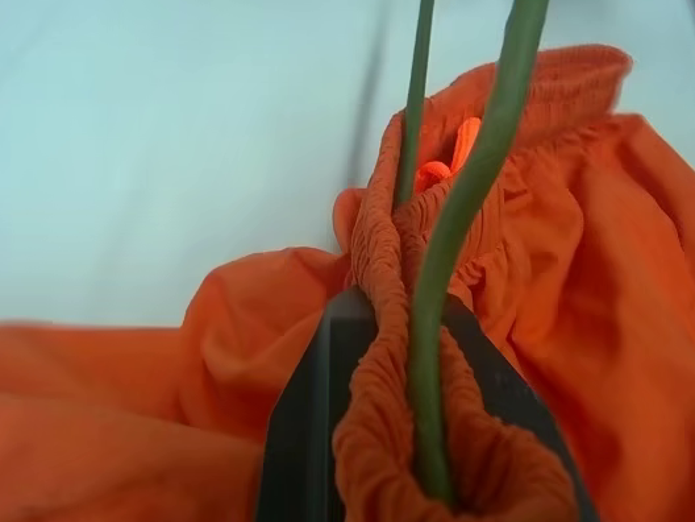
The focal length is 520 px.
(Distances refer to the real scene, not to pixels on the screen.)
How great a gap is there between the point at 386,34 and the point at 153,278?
18.2 centimetres

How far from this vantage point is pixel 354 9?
0.968ft

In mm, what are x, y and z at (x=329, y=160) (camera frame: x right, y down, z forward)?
(-8, -46, 235)

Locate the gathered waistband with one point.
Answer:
(454, 489)

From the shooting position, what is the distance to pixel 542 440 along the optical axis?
6.2cm

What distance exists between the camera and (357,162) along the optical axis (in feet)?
0.767

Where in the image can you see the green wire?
(473, 186)

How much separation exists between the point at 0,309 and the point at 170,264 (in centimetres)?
6.5

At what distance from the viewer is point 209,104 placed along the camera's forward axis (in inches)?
10.03

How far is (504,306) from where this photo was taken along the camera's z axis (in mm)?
118

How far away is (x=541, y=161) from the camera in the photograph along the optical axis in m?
0.153

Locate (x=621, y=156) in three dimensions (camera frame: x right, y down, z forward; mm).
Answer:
(88, -34, 164)

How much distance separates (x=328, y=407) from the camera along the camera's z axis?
0.201 feet

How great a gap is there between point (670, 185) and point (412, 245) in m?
0.119

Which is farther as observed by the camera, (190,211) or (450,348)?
(190,211)

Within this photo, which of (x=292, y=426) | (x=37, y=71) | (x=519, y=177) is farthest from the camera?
(x=37, y=71)

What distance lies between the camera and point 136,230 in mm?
215

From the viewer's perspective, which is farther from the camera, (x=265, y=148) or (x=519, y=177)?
(x=265, y=148)

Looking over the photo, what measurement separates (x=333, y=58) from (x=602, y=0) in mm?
165
